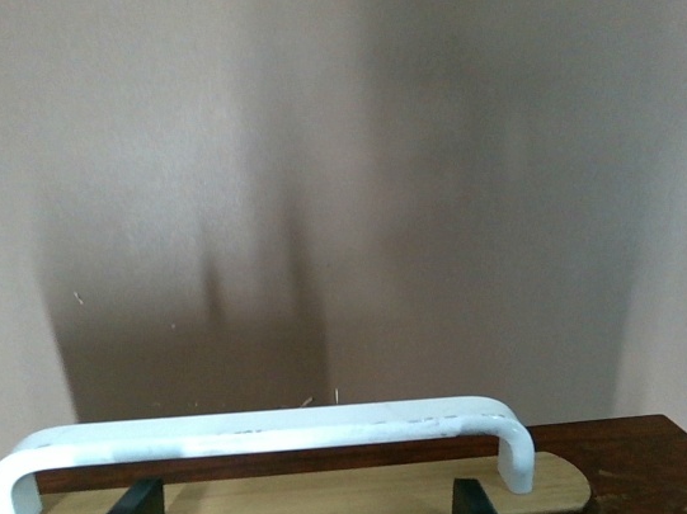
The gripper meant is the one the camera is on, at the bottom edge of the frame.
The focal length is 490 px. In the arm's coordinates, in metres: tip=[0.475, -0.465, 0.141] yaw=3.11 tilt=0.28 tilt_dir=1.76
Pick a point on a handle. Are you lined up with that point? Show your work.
Handle: pixel (263, 435)
Where the gripper would land: (310, 493)
Error right in the picture ≈ -0.012 m
Error up in the picture ≈ 0.030 m
Picture right, in the arm's axes = (cos(yaw), sin(yaw)) = (cos(3.11), sin(3.11)) = (-1.000, 0.032)
Picture up, in the arm's axes = (-sin(yaw), cos(yaw)) = (-0.032, -1.000)
Move = error right × picture right + error up × picture up = -0.012 × (-1.000, 0.032) + 0.030 × (-0.032, -1.000) = (0.011, -0.030) m
New position = tip + move = (0.475, -0.465) + (0.011, -0.030) = (0.486, -0.495) m
Length of the move = √(0.011² + (-0.030)²) = 0.032 m
Lined up (within 0.02 m)? 0.032 ≥ 0.02, so no
